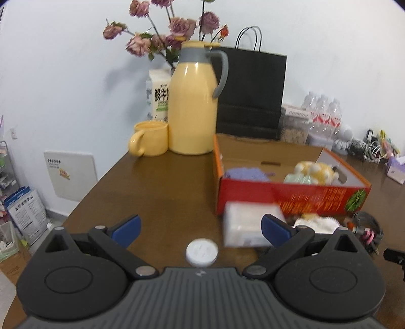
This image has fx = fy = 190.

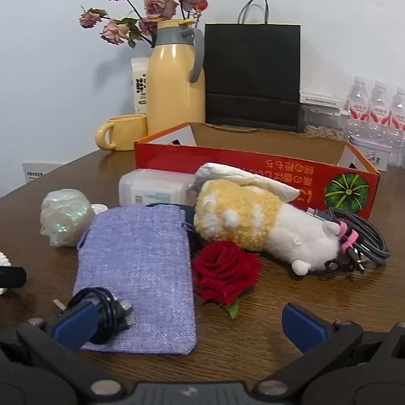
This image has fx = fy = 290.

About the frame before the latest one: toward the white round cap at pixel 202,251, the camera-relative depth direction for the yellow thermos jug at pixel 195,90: closer
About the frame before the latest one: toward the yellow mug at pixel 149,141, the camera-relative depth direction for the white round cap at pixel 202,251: farther
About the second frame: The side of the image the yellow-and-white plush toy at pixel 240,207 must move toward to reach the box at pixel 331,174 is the right.
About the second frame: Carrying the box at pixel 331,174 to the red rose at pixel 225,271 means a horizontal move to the left in the frame.
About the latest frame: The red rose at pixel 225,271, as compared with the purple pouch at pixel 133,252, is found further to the right in the image.
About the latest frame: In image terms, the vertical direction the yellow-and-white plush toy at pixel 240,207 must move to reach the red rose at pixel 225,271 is down.
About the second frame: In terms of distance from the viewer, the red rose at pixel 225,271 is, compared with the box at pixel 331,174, closer.
